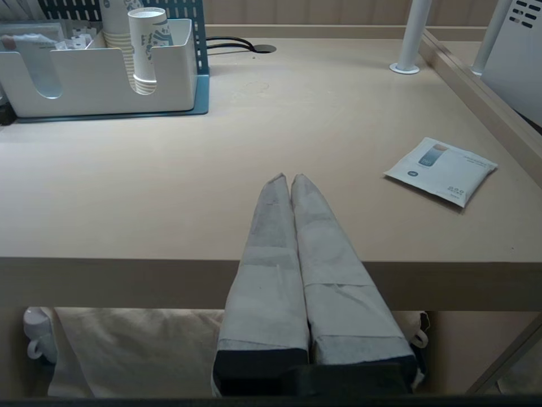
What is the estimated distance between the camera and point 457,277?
379mm

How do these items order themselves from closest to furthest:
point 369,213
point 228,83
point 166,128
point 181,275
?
point 181,275 → point 369,213 → point 166,128 → point 228,83

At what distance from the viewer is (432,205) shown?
426 mm

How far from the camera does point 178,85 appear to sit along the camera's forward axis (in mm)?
544

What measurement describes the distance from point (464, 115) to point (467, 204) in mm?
232

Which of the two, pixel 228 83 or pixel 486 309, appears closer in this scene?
pixel 486 309

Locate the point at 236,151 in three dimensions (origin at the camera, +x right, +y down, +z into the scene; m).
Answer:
(-0.047, -0.069, 0.497)

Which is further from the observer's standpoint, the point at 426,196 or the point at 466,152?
the point at 466,152

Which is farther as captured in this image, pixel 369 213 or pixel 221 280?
pixel 369 213

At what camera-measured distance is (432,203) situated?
0.427 meters

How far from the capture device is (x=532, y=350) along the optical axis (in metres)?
0.697

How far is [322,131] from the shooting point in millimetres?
544

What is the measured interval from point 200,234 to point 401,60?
0.557 meters

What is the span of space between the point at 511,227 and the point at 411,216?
4.10 inches

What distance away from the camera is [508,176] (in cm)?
47.2

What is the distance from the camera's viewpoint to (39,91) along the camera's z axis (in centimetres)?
52.7

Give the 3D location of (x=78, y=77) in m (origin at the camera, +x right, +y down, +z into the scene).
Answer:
(-0.275, -0.180, 0.517)

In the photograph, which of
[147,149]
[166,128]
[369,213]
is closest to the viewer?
[369,213]

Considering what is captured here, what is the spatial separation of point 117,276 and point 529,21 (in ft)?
2.138

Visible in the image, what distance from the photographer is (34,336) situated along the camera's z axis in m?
0.652

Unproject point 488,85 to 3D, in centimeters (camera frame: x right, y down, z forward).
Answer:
(36.4, -19.8, 63.5)

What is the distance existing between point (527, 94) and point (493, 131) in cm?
8.2

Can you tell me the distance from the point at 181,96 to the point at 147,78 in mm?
55
